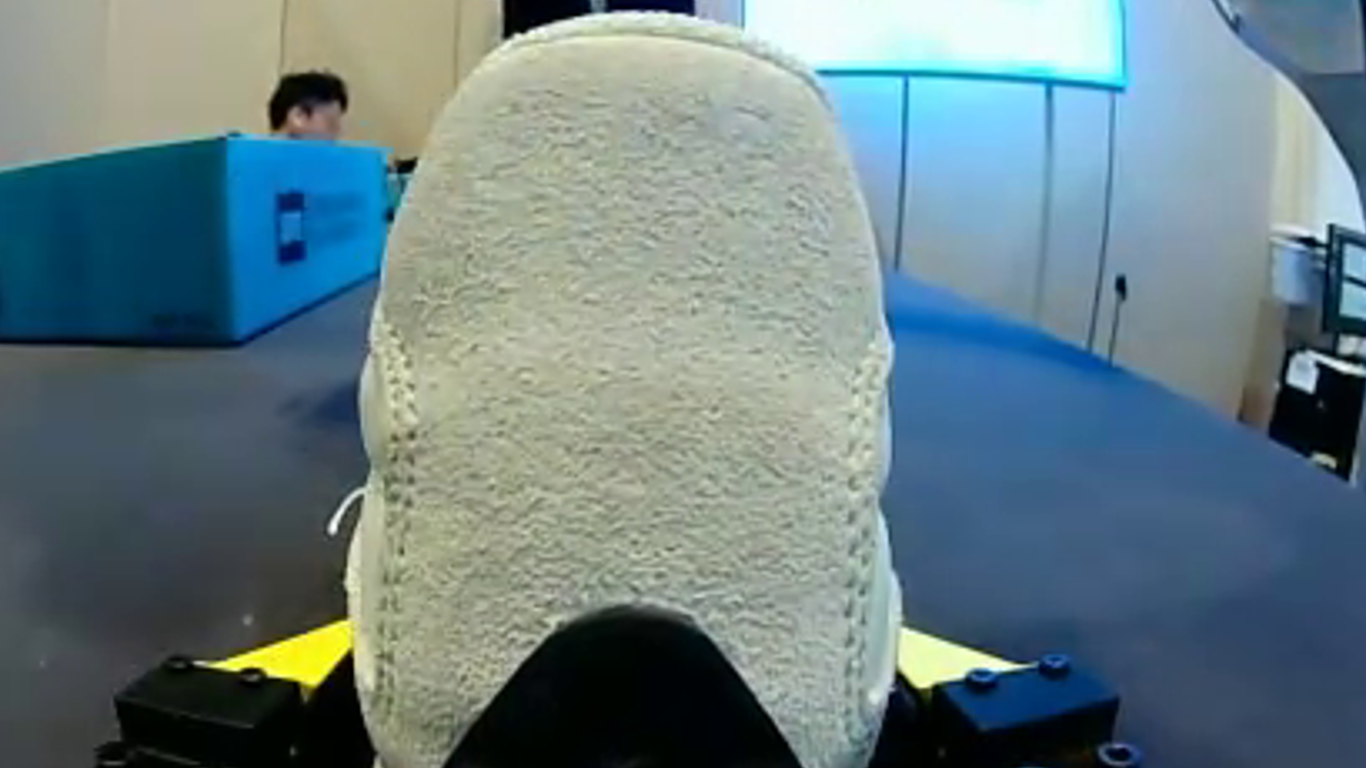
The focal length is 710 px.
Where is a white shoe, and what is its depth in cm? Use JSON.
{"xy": [622, 389], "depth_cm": 8.5}
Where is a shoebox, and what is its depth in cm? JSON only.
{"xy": [195, 242], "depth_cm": 40.6}
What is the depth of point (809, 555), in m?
0.082
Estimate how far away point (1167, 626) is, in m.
0.150
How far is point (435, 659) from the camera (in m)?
0.079
